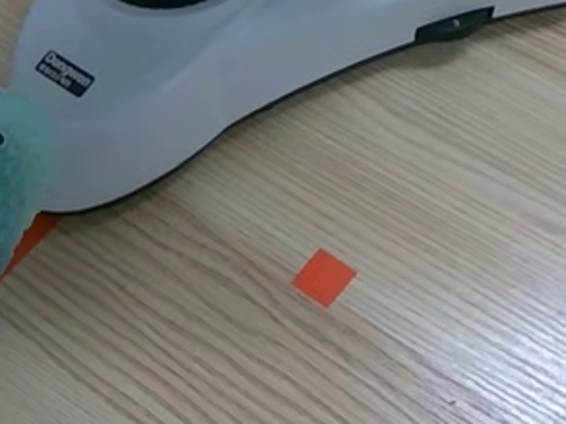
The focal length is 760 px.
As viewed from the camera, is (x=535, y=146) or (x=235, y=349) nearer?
(x=235, y=349)

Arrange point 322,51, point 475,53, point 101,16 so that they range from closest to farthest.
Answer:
point 101,16 < point 322,51 < point 475,53

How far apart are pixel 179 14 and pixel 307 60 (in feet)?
0.218

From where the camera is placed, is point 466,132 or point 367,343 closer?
point 367,343

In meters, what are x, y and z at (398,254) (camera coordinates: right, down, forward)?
(0.049, 0.018, 0.321)

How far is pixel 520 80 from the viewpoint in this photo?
363 mm

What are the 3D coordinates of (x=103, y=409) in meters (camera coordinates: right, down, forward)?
(-0.064, 0.072, 0.298)

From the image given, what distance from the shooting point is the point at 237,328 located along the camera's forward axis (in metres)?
0.310

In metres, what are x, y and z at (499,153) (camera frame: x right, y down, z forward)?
(0.100, -0.027, 0.343)

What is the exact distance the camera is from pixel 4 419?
0.299 metres

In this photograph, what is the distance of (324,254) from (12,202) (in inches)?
8.44

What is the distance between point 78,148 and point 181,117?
0.040 m

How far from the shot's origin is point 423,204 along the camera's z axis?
0.332 m

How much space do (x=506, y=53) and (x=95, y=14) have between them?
199 millimetres

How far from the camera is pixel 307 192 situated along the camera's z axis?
33.8 cm

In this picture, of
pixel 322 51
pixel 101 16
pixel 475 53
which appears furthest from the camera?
pixel 475 53

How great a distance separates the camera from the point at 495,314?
0.307 meters

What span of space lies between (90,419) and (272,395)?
0.066m

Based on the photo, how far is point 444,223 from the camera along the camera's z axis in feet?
1.072

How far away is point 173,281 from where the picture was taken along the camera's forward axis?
0.321 m

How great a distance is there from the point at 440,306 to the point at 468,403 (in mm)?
40

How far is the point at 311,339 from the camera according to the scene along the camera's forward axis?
0.306 metres
